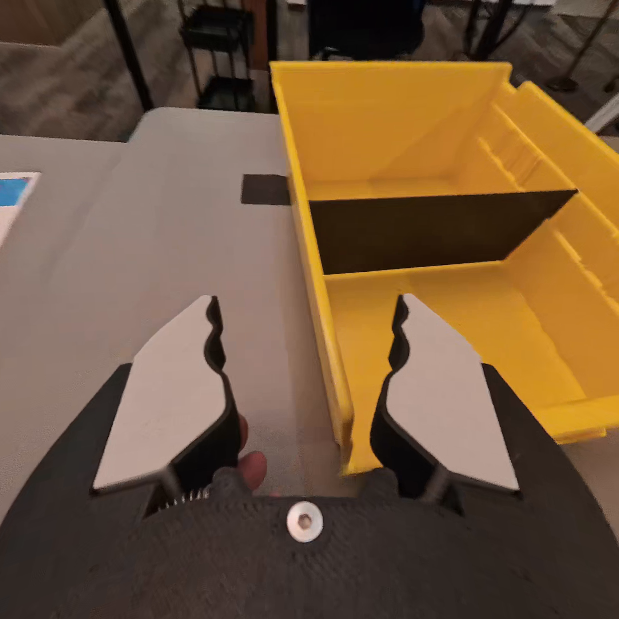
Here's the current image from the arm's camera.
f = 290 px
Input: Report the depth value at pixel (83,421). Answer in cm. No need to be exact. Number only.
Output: 7
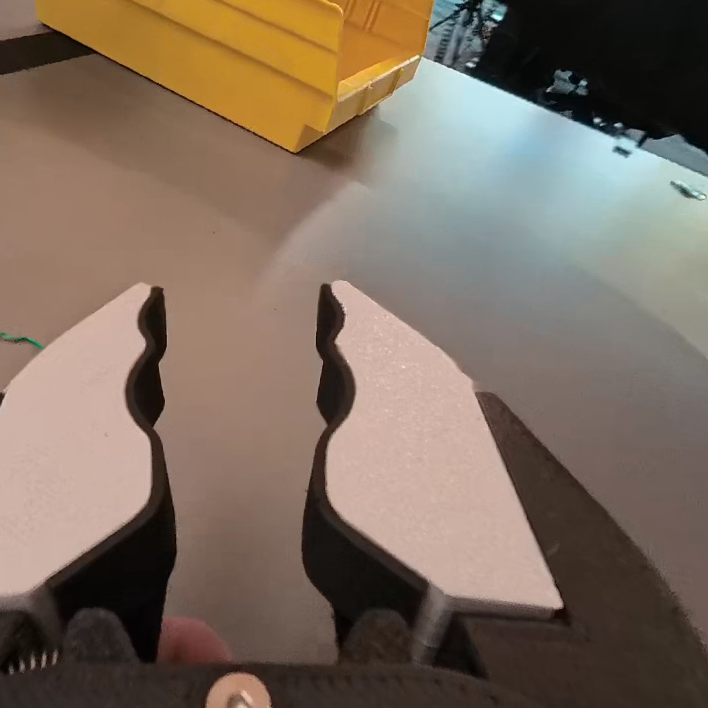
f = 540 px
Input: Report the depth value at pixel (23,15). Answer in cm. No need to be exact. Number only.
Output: 41
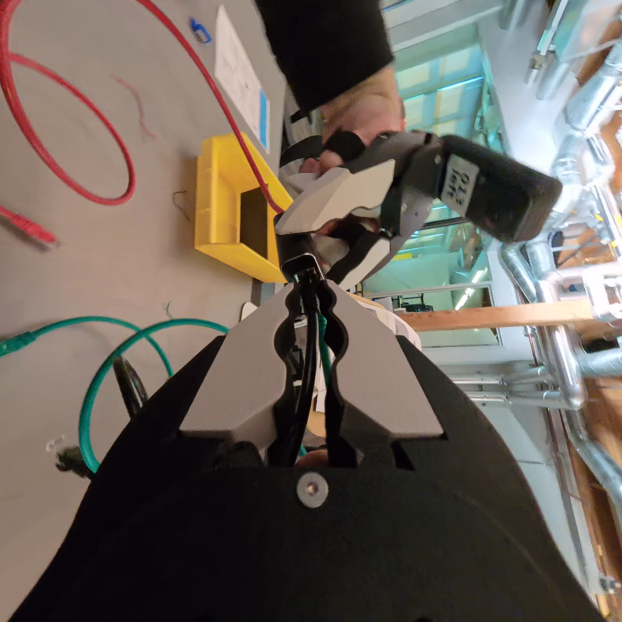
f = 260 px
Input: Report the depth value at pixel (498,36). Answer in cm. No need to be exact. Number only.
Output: 348
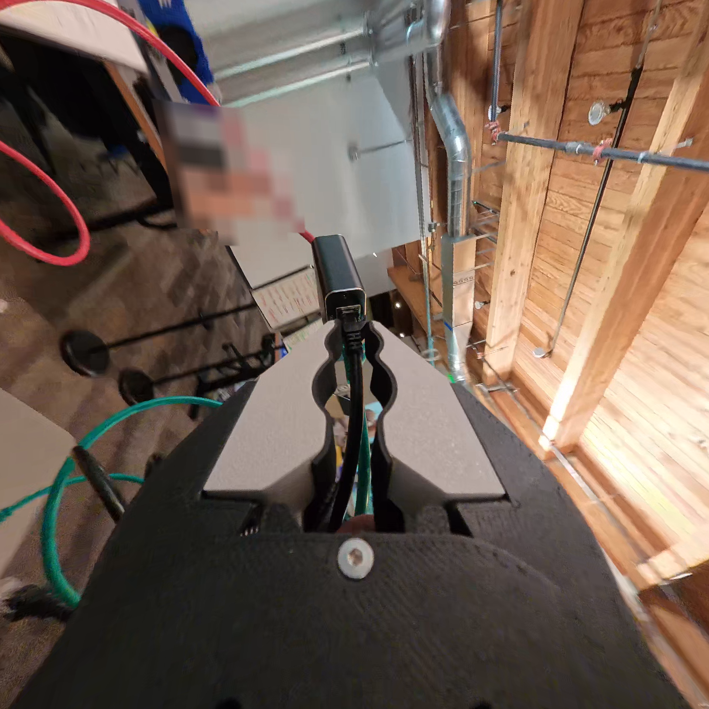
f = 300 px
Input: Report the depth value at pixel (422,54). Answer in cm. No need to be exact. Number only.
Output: 321
